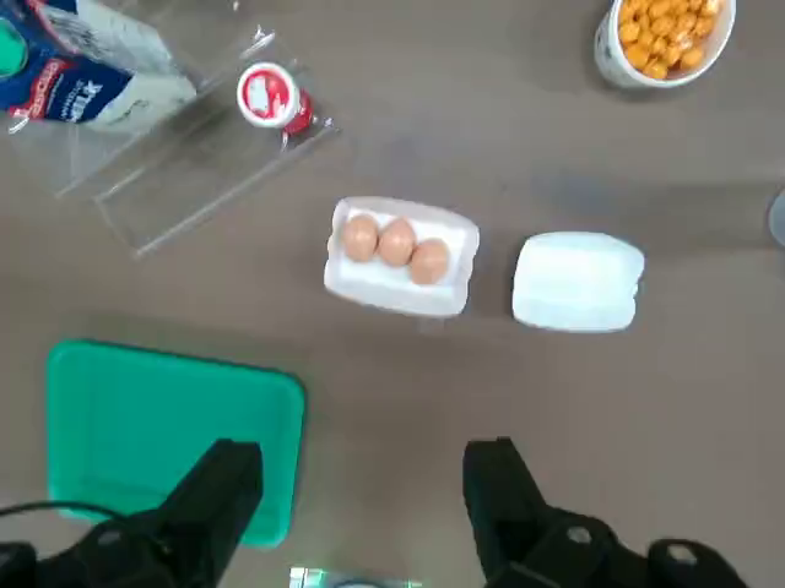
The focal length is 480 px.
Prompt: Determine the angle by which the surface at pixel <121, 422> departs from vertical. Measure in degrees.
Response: approx. 90 deg

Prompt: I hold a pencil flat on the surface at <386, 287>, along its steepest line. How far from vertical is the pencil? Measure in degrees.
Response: approx. 81 deg

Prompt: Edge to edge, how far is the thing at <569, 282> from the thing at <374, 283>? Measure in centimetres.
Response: approx. 5.4 cm

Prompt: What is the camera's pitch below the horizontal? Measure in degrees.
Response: approx. 77 deg

